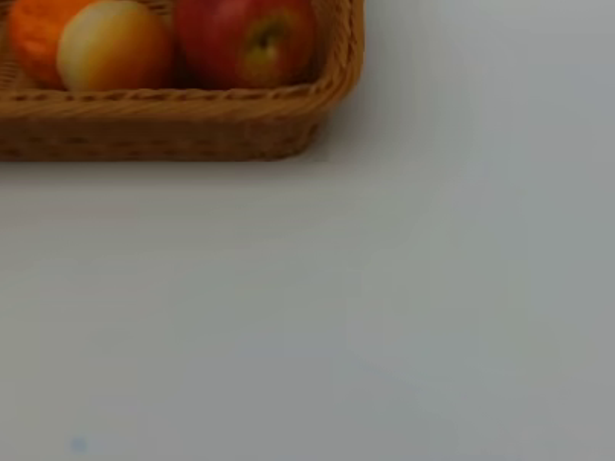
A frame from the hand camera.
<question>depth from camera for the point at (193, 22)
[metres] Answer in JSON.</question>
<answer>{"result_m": 0.536}</answer>
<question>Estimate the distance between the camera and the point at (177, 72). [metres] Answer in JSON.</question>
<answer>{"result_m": 0.566}</answer>
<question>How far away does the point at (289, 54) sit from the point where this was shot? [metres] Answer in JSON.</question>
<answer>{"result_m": 0.548}</answer>
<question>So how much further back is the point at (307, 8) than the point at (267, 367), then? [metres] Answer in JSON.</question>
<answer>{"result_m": 0.096}</answer>
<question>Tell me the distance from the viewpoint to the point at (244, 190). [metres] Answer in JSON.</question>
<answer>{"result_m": 0.547}</answer>
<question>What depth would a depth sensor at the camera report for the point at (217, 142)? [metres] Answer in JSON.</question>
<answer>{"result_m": 0.542}</answer>
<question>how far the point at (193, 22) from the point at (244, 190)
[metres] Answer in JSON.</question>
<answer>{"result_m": 0.101}</answer>
